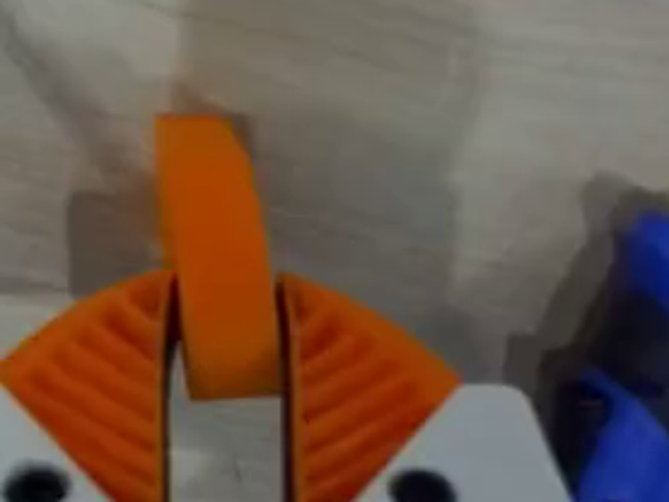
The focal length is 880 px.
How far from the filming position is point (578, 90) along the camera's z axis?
268mm

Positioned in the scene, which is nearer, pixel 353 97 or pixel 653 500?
pixel 353 97

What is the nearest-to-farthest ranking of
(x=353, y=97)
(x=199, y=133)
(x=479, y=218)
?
(x=199, y=133) → (x=353, y=97) → (x=479, y=218)

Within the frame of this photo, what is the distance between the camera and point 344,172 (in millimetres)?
260

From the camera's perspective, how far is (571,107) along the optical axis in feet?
0.883

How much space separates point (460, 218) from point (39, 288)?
0.127 m

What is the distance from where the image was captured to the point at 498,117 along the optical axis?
0.869 ft

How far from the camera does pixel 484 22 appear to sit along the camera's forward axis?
0.253 m

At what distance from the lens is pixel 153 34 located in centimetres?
23.3

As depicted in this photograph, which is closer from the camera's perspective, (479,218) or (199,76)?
(199,76)

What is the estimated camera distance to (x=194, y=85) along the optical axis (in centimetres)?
24.0

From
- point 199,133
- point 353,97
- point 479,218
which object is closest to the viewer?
point 199,133

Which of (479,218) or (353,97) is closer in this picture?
(353,97)

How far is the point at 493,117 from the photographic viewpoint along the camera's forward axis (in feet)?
0.868

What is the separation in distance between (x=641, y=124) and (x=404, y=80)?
0.244 ft

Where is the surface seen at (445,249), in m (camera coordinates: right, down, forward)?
(0.033, 0.000, 0.278)

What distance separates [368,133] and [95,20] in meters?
0.083

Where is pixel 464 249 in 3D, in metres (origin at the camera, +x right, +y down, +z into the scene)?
(0.039, 0.000, 0.279)

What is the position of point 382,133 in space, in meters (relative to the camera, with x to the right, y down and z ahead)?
(0.013, -0.034, 0.259)

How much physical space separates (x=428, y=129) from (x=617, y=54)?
5.7 centimetres

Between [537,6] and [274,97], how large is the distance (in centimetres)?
7.7

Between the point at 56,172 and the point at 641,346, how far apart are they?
174 mm

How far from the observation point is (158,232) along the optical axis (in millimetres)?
254
